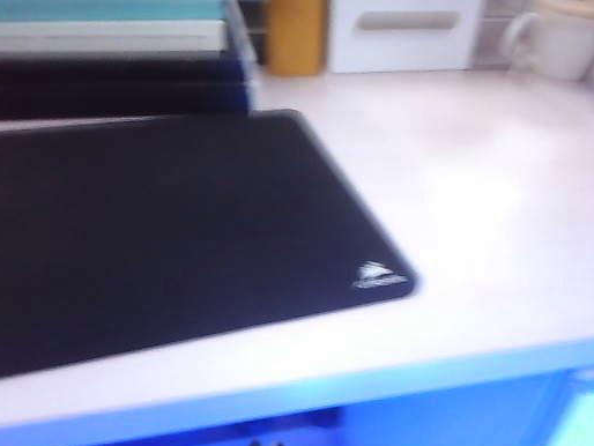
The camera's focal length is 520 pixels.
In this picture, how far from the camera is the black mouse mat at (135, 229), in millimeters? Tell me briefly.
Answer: In this image, the depth of the black mouse mat at (135, 229) is roughly 342 mm.
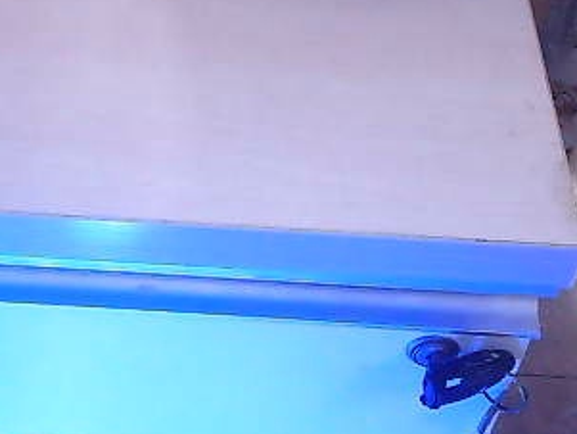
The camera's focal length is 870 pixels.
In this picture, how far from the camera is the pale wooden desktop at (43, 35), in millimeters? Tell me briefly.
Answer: In this image, the depth of the pale wooden desktop at (43, 35) is roughly 410 mm.
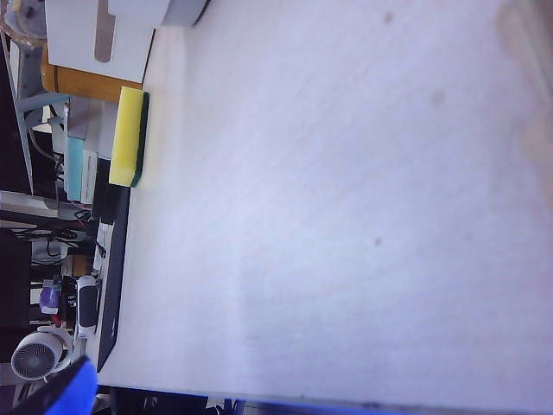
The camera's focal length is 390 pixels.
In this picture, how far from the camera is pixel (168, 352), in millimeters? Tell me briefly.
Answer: In this image, the depth of pixel (168, 352) is roughly 207 mm.
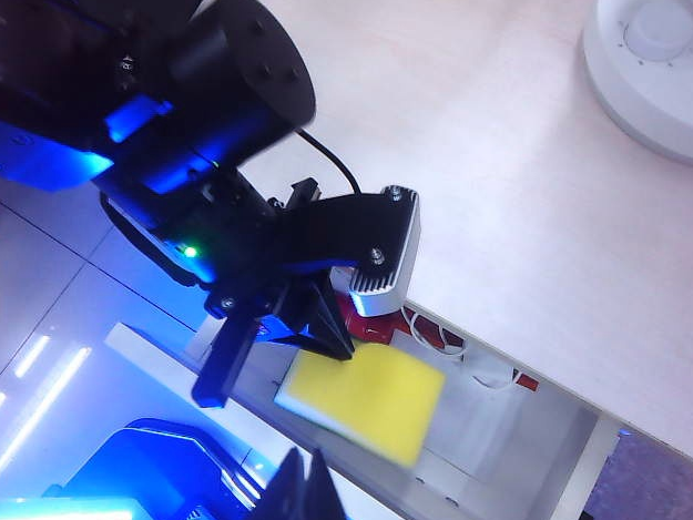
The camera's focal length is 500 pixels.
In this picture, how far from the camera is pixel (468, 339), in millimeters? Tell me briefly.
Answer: In this image, the depth of pixel (468, 339) is roughly 364 mm.
